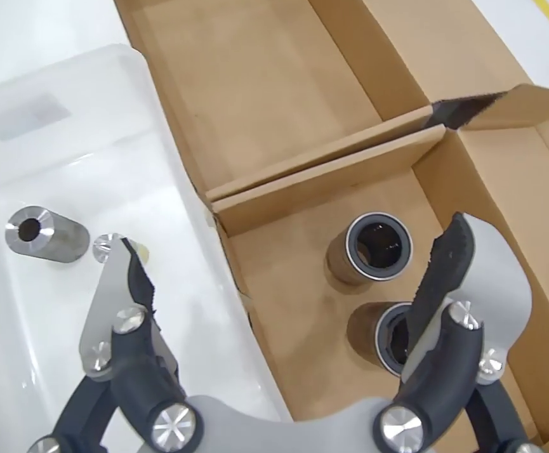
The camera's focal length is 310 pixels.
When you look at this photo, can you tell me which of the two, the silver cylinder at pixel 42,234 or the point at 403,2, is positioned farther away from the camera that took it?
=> The point at 403,2
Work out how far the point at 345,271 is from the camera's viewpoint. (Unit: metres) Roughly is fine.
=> About 0.24 metres
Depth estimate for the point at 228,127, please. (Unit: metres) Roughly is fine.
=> About 0.31 metres
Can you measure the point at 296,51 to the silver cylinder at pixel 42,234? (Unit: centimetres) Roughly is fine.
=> About 30 centimetres
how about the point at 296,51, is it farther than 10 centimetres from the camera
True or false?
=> True
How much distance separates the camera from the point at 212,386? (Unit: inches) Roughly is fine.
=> About 10 inches
